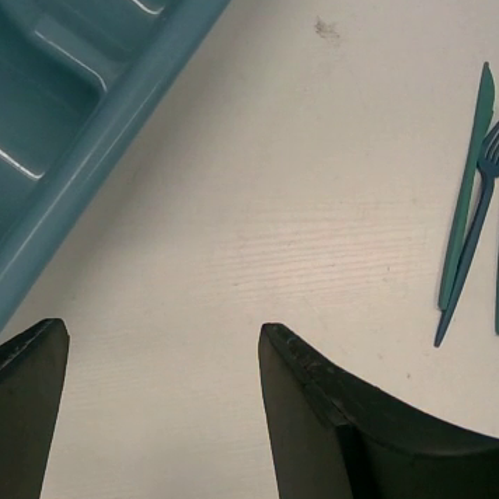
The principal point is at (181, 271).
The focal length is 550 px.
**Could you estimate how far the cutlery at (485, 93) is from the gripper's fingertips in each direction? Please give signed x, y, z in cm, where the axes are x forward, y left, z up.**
(25.0, -22.9, 14.8)

